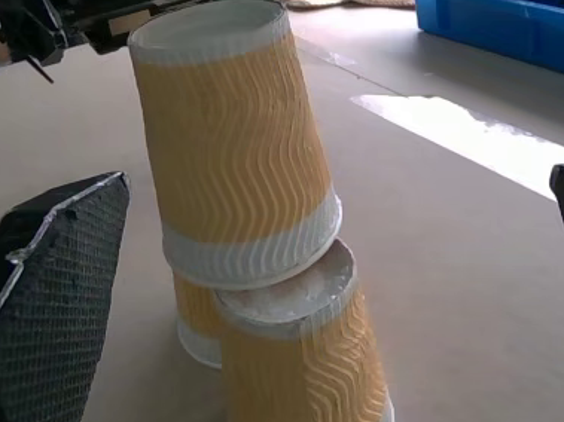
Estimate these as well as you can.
[request] need width of the top cup
(A) 5.5 centimetres
(B) 11.4 centimetres
(C) 2.7 centimetres
(D) 23.5 centimetres
[reply] A
[request] how big is the top cup lengthwise
(A) 9.8 centimetres
(B) 4.8 centimetres
(C) 3.4 centimetres
(D) 6.9 centimetres
[reply] A
[request] Let me know the depth of the top cup.
(A) 18.4 centimetres
(B) 33.1 centimetres
[reply] A
